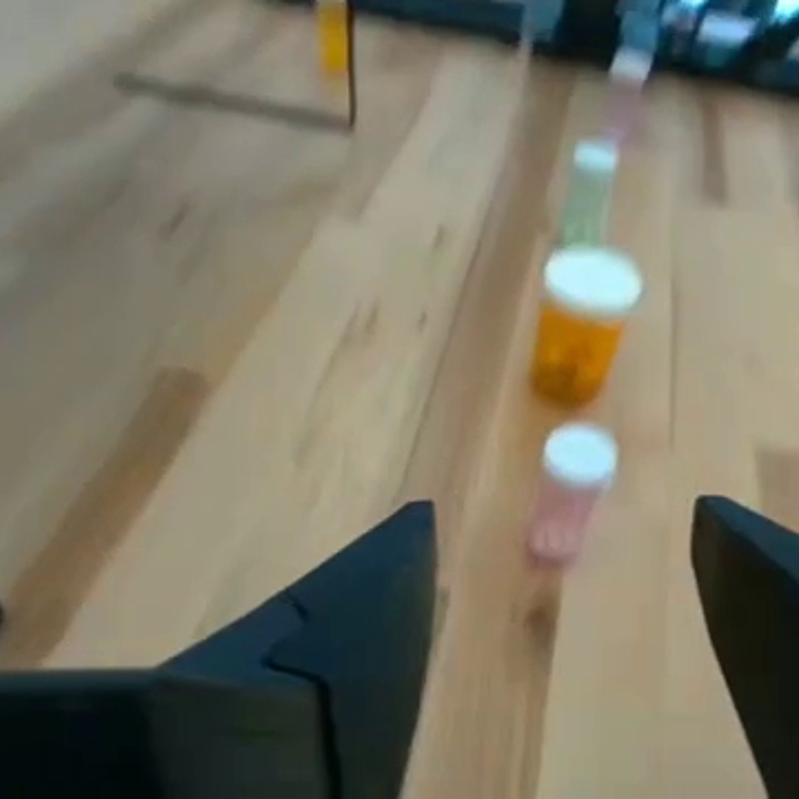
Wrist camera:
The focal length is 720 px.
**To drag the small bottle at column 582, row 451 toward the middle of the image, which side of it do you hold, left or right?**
left

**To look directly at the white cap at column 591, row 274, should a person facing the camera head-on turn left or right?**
left

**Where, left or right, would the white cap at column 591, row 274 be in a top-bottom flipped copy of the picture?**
right

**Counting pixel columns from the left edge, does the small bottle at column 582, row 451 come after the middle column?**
yes

